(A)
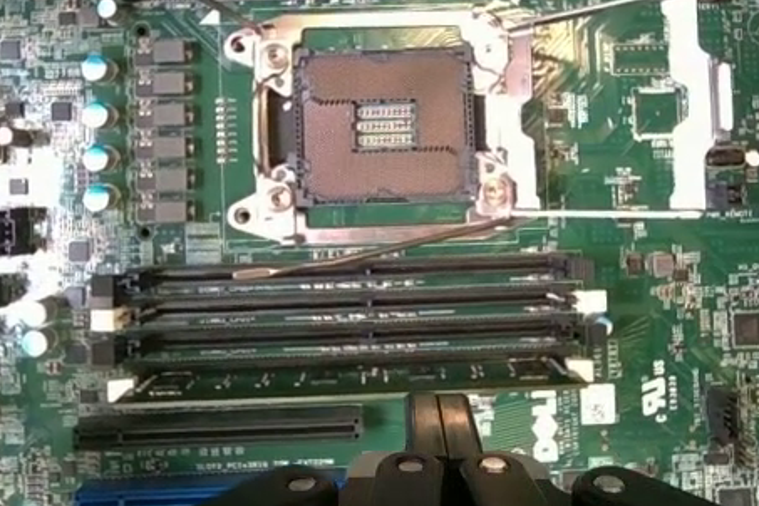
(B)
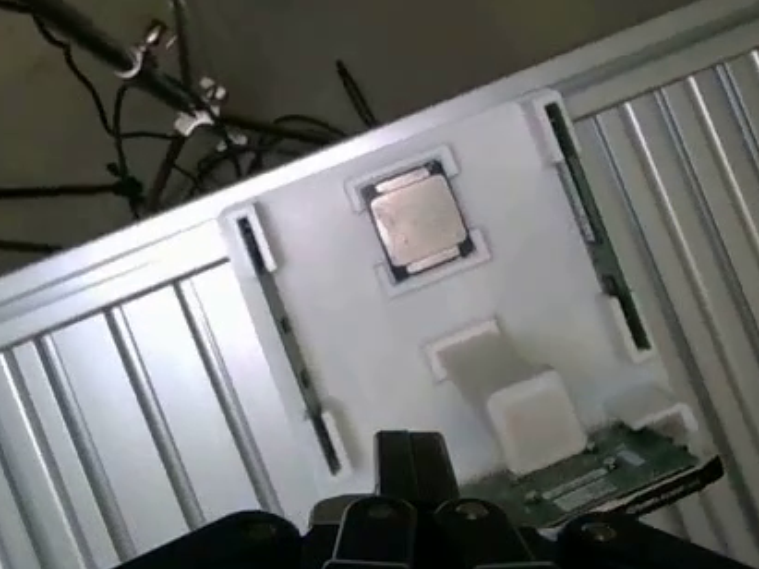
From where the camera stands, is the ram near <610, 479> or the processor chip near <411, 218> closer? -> the ram
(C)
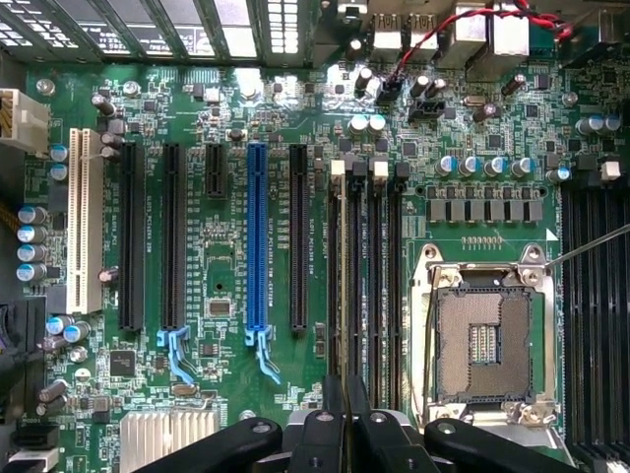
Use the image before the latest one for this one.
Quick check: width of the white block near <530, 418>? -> about 2.6 centimetres
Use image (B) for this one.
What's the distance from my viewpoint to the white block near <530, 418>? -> about 24.0 centimetres
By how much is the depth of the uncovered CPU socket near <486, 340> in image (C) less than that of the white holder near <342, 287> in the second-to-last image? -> 18.1 centimetres
